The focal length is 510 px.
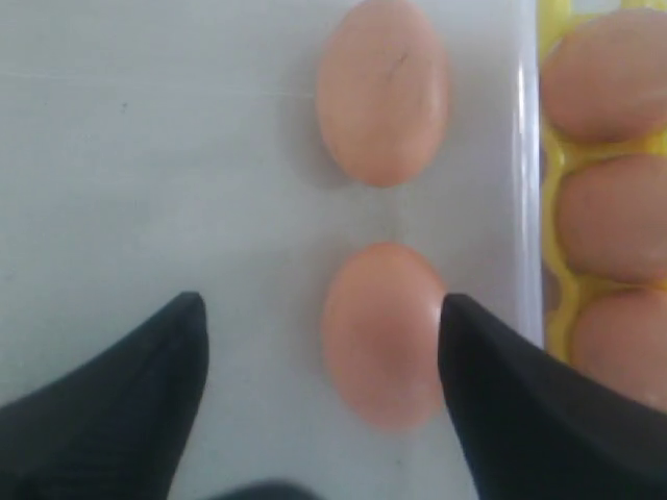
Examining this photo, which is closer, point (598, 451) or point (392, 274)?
point (598, 451)

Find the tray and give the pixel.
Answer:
[553,172]

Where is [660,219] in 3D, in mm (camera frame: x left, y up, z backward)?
(-116, 3, -182)

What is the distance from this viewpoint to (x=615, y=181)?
18.7 cm

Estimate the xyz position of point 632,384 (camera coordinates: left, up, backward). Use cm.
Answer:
(-10.1, -5.3, -17.4)

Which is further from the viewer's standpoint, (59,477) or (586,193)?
(586,193)

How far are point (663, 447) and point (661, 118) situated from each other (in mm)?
157

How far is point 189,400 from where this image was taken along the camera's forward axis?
0.117m

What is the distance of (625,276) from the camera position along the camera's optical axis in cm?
18.9

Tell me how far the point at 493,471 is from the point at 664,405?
0.341 feet

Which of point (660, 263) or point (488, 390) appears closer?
point (488, 390)

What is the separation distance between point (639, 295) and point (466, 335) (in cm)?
11.0

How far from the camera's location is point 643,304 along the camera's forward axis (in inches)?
7.25

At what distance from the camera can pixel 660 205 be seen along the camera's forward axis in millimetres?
182

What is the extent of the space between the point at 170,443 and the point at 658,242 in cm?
17.0

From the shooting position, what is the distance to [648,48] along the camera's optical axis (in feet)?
0.585

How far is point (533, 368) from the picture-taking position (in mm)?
86

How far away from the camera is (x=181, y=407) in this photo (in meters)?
0.112
